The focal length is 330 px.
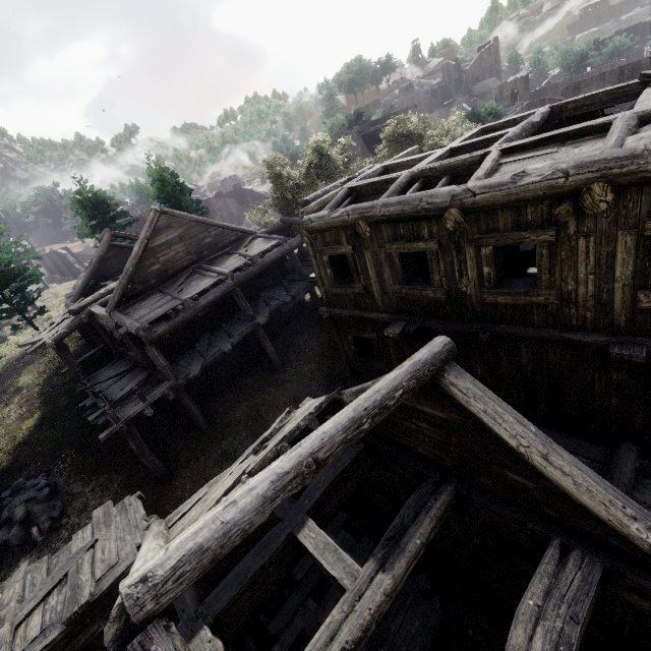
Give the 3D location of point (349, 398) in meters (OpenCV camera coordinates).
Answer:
(0.54, 1.64, 7.33)

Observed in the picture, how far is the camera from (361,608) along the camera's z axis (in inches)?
194

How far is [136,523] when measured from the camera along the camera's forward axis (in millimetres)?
7957

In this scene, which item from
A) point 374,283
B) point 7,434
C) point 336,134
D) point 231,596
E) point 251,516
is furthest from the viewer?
point 336,134

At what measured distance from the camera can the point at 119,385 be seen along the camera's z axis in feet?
50.3

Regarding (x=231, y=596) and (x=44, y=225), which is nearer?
(x=231, y=596)

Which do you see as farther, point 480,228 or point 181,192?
point 181,192

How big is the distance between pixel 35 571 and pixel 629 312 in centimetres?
1376

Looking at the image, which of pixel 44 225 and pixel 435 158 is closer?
pixel 435 158

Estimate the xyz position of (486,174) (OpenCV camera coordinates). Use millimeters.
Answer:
(3312, -3103, 6688)

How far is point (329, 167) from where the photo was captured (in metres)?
20.7

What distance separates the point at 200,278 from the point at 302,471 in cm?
1363

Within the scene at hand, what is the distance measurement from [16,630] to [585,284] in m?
12.6

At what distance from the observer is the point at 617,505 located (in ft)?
13.5

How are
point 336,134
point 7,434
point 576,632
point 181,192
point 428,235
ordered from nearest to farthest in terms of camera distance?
point 576,632 → point 428,235 → point 7,434 → point 181,192 → point 336,134

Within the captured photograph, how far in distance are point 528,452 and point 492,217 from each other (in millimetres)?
3966

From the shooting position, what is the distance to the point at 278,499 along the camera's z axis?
142 inches

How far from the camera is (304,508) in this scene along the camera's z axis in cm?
663

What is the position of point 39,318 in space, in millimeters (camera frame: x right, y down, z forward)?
(-29854, -689, 33938)

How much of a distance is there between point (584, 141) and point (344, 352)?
797 centimetres

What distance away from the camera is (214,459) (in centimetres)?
1404

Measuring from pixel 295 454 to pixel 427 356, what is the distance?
8.22 ft

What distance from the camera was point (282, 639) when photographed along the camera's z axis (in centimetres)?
882
